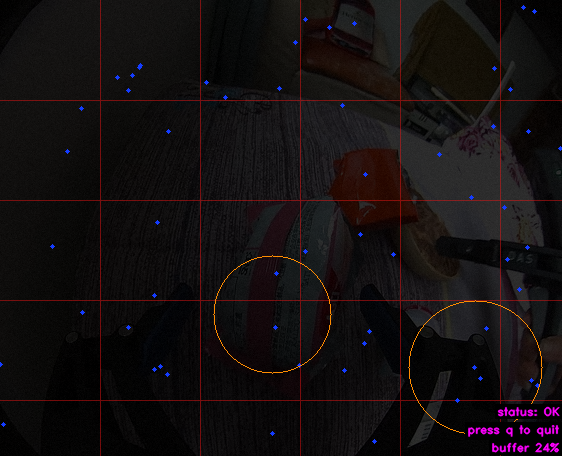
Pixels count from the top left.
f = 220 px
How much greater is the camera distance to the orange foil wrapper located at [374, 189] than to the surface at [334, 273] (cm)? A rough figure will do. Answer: Approx. 5 centimeters.
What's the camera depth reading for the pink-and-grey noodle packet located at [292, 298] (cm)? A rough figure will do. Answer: Approx. 8 centimeters.
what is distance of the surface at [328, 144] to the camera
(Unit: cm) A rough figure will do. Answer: Approx. 22 centimeters.
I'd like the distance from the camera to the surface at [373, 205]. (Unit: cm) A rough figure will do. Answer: Approx. 13 centimeters.
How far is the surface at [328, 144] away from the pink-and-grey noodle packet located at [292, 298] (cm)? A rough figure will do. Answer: Approx. 19 centimeters.
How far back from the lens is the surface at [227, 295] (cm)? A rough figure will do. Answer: Approx. 9 centimeters.
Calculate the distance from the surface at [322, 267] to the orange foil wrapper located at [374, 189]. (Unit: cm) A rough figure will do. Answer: Approx. 8 centimeters.
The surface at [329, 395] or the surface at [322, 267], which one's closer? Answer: The surface at [322, 267].
